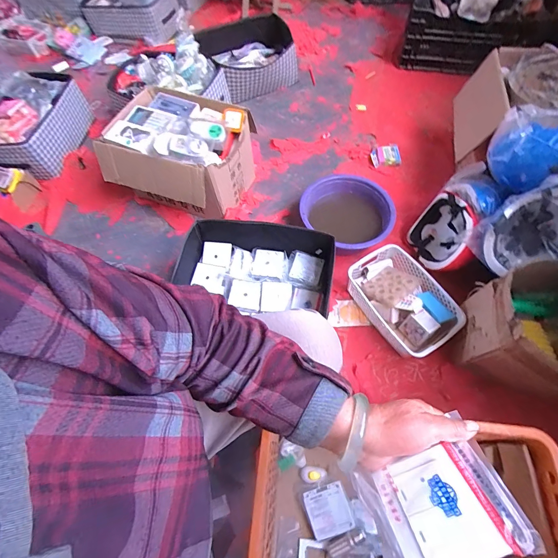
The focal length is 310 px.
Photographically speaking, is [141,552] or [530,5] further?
[530,5]

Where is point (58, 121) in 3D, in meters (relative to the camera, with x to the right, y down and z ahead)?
(-0.922, -0.658, 1.291)

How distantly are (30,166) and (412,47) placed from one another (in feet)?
5.577

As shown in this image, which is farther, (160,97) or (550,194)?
(160,97)

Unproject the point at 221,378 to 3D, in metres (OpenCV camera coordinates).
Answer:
(-0.062, 0.107, 0.331)

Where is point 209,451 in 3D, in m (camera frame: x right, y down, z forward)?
(-0.101, 0.250, 0.447)

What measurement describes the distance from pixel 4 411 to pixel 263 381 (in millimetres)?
210

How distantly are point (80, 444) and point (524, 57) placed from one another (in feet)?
4.538

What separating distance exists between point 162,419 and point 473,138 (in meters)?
1.349

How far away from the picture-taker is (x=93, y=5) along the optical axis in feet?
6.252

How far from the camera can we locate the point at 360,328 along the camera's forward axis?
894 mm

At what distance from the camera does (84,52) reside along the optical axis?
192.4 cm

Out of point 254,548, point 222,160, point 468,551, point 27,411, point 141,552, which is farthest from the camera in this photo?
point 222,160

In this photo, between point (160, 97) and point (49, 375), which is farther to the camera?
point (160, 97)

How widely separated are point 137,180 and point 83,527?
0.966 metres

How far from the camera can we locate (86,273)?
0.207 m

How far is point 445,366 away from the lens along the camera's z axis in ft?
2.660

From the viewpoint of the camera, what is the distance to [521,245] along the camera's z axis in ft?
2.545

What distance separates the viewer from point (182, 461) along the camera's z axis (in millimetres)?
271

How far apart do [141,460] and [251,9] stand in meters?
2.467

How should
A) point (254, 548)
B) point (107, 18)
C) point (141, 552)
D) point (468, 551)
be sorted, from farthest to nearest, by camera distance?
point (107, 18)
point (254, 548)
point (468, 551)
point (141, 552)

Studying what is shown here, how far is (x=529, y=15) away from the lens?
1243 mm

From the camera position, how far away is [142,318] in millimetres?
229
